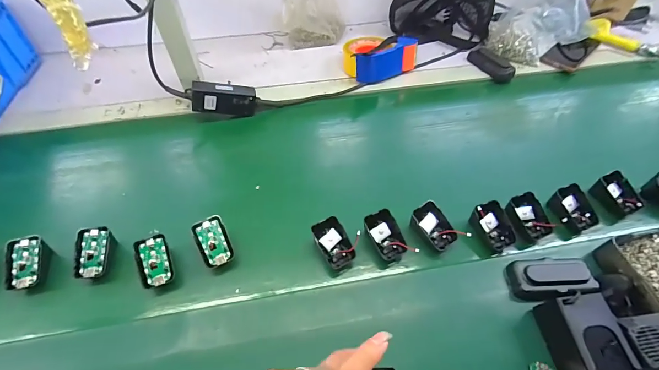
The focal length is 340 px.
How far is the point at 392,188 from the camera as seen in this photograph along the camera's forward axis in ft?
2.07

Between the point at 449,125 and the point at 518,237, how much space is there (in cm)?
26.2

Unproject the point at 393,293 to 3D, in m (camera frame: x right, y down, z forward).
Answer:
(0.085, 0.144, 0.449)

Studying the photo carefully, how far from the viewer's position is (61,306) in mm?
468

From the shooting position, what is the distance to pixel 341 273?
0.49m

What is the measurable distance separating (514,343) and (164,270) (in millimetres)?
461

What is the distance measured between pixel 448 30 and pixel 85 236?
0.89 meters

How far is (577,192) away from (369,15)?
0.67 metres

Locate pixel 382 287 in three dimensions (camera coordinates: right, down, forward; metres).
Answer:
(0.072, 0.139, 0.455)

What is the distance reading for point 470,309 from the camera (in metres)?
0.45

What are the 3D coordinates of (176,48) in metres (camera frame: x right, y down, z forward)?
(-0.268, -0.240, 0.591)

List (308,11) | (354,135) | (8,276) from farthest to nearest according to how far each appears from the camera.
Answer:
(308,11) > (354,135) > (8,276)

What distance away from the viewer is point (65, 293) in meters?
0.48

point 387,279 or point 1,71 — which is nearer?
point 387,279

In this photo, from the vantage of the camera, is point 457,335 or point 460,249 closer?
point 457,335

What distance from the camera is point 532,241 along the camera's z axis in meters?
0.50

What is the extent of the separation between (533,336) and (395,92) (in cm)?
57.0

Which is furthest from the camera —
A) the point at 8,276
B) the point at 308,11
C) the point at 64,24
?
the point at 308,11

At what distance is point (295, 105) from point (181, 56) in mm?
228

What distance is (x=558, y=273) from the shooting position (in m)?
0.45

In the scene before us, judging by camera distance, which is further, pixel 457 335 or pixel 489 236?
pixel 489 236

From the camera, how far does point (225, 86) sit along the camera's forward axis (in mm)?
638

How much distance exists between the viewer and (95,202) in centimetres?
55.4
